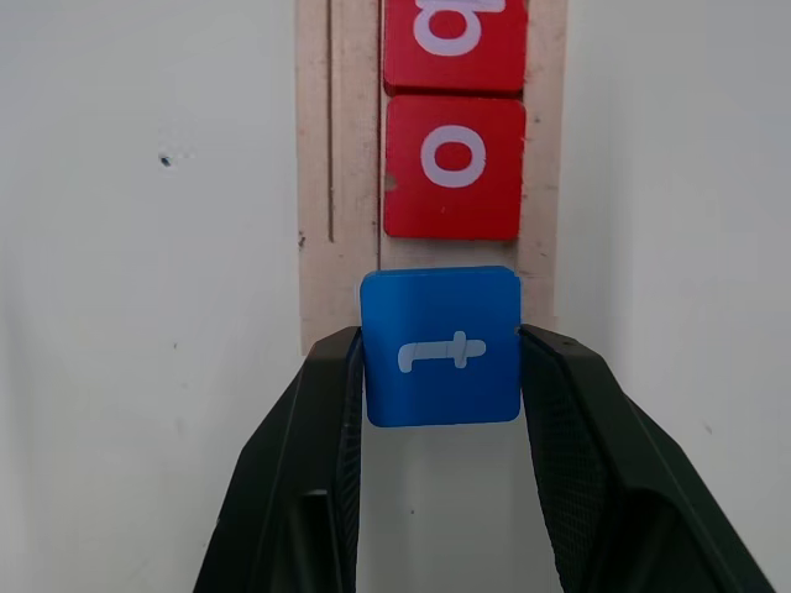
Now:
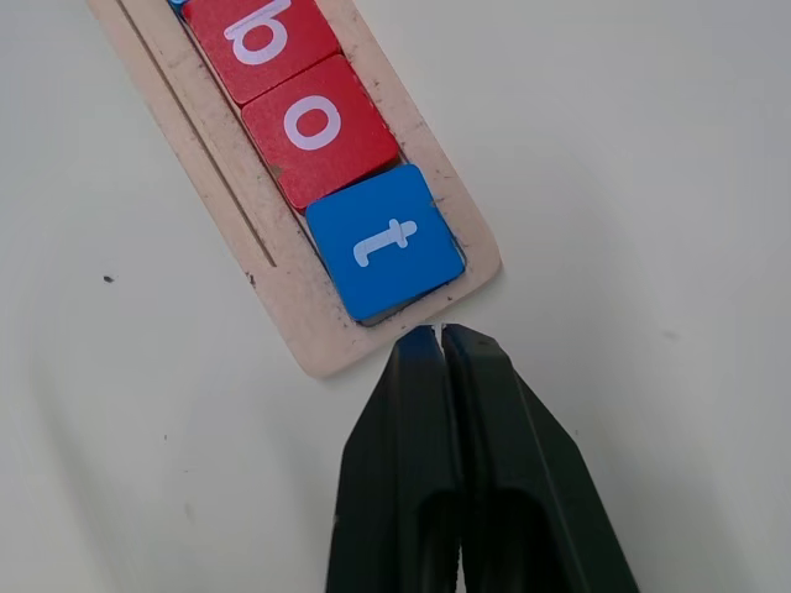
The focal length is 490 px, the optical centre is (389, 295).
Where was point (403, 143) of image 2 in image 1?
moved
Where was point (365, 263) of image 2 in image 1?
moved
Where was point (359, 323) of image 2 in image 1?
moved
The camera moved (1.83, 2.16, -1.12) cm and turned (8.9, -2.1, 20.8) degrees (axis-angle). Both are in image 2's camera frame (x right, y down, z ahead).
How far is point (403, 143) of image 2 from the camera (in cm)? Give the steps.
Same point in image 1: it moved, so can't triangulate
Depth by eye ≈ 13.2 cm
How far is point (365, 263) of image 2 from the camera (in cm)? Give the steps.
Same point in image 1: it moved, so can't triangulate
Depth by eye ≈ 12.2 cm
